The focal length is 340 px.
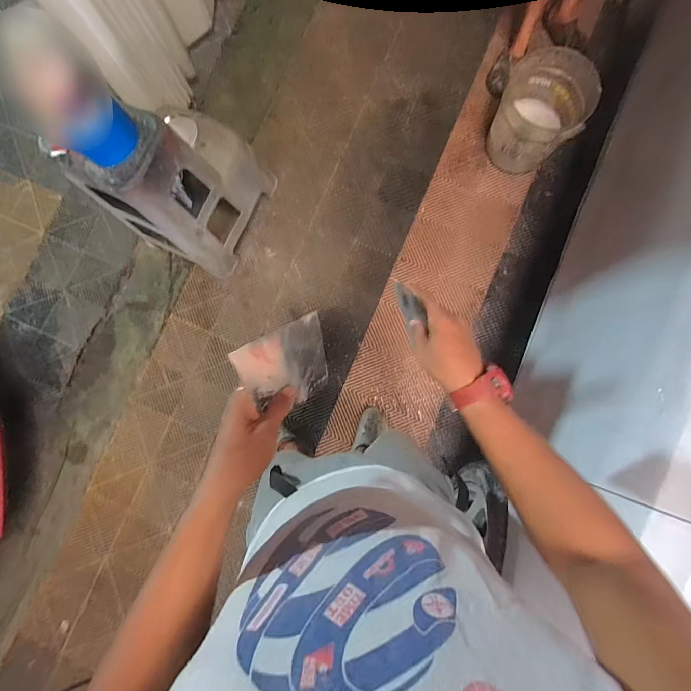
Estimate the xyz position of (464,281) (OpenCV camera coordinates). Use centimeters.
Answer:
(50.5, -27.4, 146.1)

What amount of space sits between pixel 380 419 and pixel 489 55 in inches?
64.90

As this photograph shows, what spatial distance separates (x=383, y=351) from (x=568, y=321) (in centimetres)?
68.3

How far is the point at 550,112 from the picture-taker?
52.78 inches

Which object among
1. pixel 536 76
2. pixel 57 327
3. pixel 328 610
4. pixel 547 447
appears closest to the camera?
pixel 328 610

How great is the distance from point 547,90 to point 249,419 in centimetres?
165.8

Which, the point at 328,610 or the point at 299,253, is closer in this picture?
the point at 328,610

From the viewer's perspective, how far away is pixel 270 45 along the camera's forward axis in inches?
63.09

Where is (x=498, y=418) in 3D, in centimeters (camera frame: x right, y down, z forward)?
(18.2, 8.7, 41.0)

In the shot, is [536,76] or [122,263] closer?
[536,76]

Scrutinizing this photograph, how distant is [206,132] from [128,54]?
330 millimetres

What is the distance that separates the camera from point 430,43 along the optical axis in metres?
1.53

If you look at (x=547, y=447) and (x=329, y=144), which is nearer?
(x=547, y=447)

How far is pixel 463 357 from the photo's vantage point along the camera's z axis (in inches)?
17.74

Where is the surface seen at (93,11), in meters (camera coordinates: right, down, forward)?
(-0.750, -0.994, 1.025)

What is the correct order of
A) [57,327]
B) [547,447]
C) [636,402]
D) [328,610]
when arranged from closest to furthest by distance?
[328,610], [547,447], [636,402], [57,327]

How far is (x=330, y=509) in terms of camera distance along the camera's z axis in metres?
0.39

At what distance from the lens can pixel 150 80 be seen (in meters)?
1.26

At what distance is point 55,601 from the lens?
137.2 cm

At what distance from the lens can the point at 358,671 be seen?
0.21 m

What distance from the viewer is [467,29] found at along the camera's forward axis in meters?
1.50

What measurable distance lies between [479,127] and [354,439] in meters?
1.46

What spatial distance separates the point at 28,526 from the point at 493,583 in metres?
1.90
